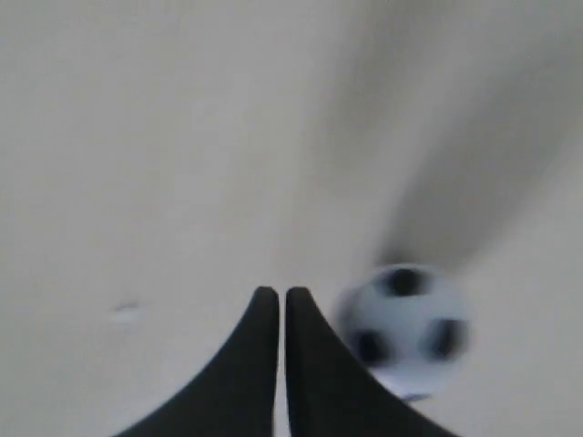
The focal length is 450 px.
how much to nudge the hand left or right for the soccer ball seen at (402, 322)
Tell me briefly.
Measured left/right from the fingertips, the soccer ball seen at (402, 322) sits 1.0 inches right.
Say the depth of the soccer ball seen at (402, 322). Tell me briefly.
From the lens, the soccer ball seen at (402, 322) is about 4.1 inches away.
